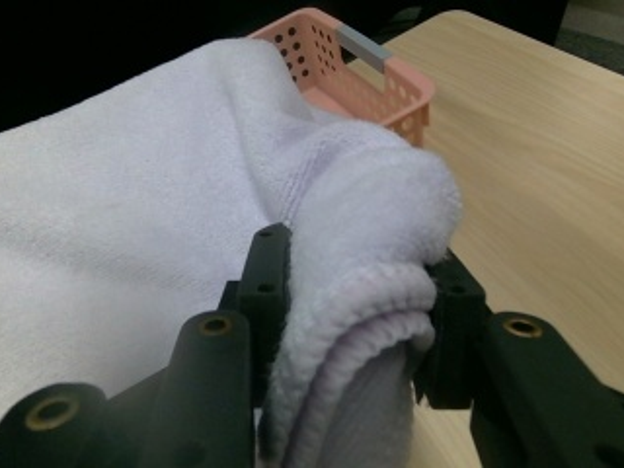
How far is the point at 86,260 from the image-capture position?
0.484ft

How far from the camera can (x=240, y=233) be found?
14.5 cm

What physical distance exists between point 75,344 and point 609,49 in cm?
167.5

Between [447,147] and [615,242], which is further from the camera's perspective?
[447,147]

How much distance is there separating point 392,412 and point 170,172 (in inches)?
4.93

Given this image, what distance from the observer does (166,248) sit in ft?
0.498

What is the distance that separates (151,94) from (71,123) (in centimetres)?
3.5

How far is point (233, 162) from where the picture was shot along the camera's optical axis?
0.158 metres

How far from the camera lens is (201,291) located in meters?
0.141

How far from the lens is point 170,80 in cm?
17.9

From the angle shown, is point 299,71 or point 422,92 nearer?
point 422,92

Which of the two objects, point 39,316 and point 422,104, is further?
point 422,104

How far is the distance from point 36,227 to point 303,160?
0.331 ft

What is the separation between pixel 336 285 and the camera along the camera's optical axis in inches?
2.80

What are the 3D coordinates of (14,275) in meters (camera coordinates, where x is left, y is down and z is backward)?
(0.102, 0.014, -0.142)

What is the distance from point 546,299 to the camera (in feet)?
0.871

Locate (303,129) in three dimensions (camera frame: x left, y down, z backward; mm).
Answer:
(3, -36, -145)

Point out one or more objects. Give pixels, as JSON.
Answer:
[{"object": "pink perforated basket", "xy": [351, 67]}]
